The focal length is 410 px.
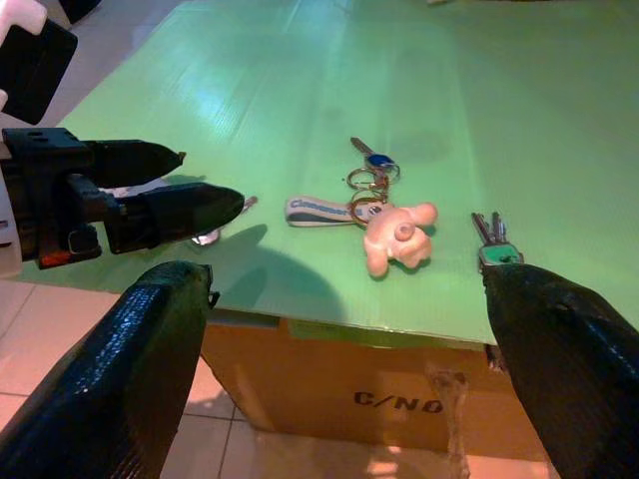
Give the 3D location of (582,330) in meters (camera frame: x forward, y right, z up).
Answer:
(0.066, 0.043, -0.016)

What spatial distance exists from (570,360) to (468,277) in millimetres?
174

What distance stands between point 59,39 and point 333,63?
287 millimetres

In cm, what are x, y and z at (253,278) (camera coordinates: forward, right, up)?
(24.5, -4.1, -2.5)

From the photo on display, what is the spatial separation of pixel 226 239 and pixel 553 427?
0.22 m

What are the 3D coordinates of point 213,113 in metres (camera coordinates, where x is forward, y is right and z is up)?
(0.364, -0.098, 0.113)

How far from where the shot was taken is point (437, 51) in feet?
1.36

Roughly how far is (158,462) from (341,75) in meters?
0.38

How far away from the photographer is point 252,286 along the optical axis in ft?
0.79

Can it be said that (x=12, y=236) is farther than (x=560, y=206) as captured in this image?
No

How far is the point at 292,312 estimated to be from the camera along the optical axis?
230 millimetres

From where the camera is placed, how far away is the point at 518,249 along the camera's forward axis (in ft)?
0.81

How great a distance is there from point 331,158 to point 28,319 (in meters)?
0.90

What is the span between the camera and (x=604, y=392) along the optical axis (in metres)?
0.06

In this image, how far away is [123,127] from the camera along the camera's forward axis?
0.36 m

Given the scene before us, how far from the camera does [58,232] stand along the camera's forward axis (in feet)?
0.58

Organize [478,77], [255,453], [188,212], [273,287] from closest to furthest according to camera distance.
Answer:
[188,212] < [273,287] < [478,77] < [255,453]

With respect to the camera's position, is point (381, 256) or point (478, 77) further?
point (478, 77)

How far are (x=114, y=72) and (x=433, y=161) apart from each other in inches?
14.04

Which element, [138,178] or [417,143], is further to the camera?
[417,143]

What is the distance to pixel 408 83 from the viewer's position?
1.232 ft

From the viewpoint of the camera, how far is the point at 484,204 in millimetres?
271

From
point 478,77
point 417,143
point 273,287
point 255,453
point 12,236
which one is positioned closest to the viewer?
point 12,236
